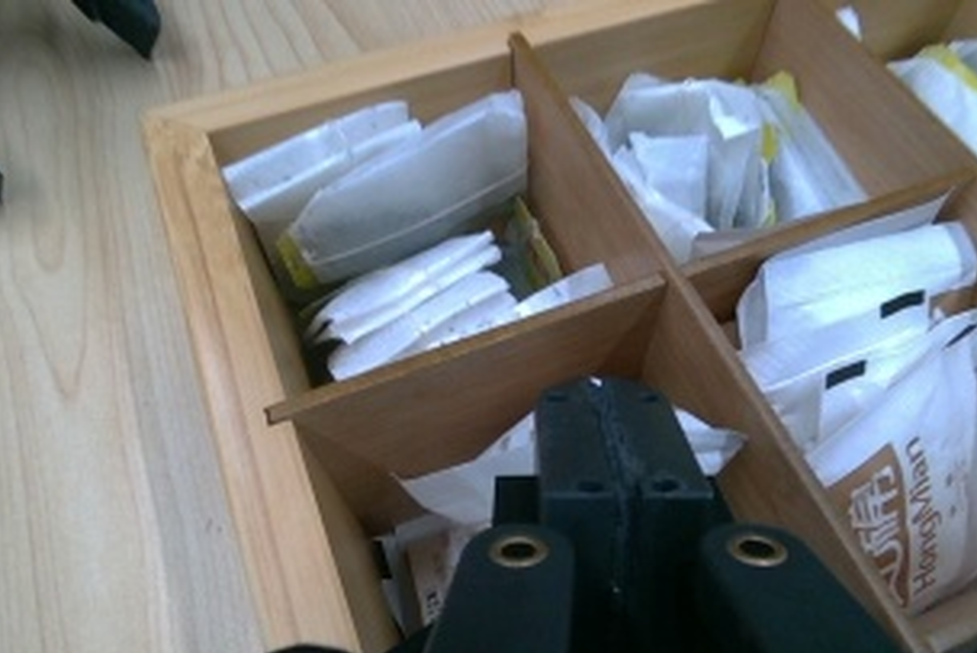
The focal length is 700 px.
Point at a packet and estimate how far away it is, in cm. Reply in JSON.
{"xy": [429, 188], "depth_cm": 15.2}
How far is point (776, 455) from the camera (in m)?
0.11
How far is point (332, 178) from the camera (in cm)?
14.1
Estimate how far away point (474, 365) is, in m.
0.12
